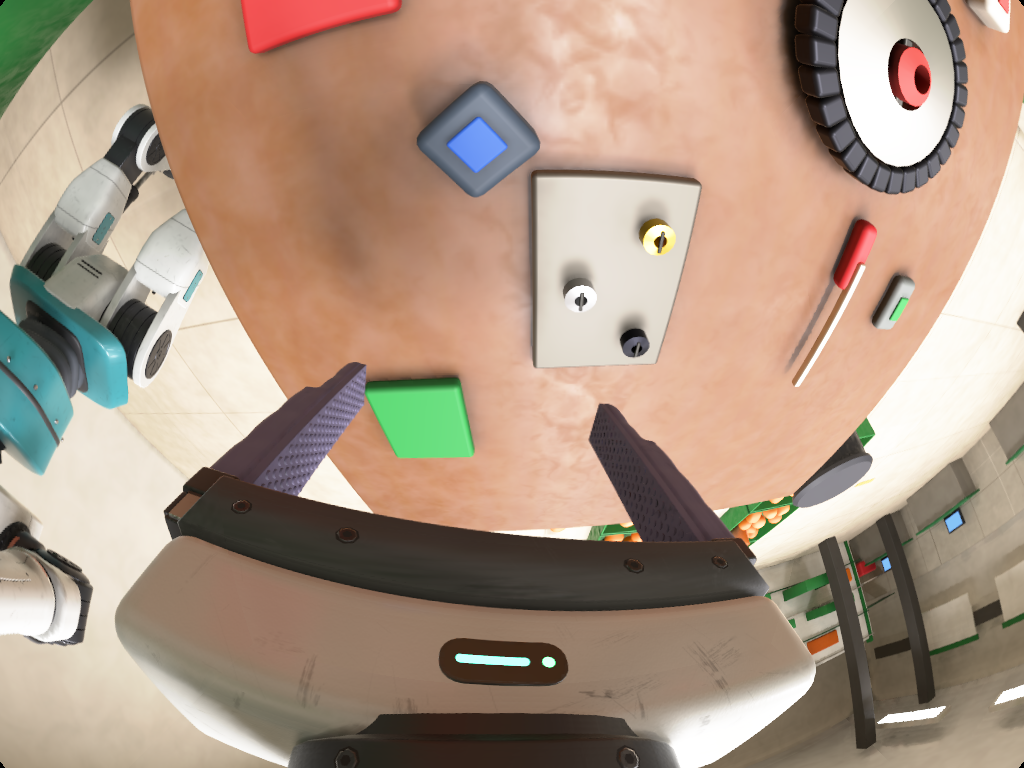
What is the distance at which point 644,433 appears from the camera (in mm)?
459

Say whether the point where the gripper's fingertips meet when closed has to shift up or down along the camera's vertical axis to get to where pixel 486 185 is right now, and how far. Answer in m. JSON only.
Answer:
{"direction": "up", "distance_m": 0.126}

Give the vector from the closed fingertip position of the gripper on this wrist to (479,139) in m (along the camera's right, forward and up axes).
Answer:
(-0.001, -0.031, 0.142)

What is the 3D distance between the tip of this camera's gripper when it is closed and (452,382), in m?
0.164

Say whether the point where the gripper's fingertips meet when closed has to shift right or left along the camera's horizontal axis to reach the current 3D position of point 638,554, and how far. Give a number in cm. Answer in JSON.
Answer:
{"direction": "right", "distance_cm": 4.5}

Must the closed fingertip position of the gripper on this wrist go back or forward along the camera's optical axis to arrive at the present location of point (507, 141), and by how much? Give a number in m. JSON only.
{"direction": "back", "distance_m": 0.027}

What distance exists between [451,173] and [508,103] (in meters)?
0.053

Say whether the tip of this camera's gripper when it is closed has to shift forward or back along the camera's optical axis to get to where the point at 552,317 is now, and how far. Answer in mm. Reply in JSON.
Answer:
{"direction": "forward", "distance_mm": 98}

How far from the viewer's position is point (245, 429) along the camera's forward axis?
71.64 inches

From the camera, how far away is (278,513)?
64 millimetres

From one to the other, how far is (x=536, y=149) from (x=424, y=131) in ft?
0.208

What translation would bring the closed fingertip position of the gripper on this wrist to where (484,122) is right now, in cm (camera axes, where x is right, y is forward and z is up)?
(0.2, -3.8, 14.9)

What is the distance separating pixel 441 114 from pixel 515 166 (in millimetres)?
52

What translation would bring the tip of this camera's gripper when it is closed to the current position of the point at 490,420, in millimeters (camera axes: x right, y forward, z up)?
(-7, 222, -30)

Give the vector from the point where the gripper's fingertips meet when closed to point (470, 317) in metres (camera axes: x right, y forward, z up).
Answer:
(-0.018, 0.113, 0.067)

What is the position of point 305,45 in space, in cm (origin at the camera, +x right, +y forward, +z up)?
(-12.8, 14.7, 21.0)

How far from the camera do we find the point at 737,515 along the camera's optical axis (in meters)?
2.688

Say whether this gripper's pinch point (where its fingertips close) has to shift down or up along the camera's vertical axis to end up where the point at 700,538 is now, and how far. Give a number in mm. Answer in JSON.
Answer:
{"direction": "down", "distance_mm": 37}

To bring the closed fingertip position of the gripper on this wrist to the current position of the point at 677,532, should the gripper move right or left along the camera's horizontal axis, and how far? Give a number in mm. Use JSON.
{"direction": "right", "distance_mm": 72}

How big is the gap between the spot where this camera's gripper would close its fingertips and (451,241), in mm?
133
